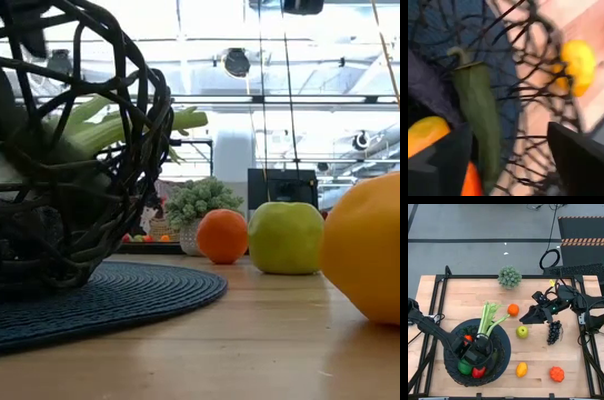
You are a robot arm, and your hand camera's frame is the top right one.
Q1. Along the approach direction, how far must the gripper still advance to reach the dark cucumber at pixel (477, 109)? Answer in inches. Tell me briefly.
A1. About 2.2 in along the axis.

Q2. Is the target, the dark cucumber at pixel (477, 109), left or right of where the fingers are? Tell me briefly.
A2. Left, that's it.

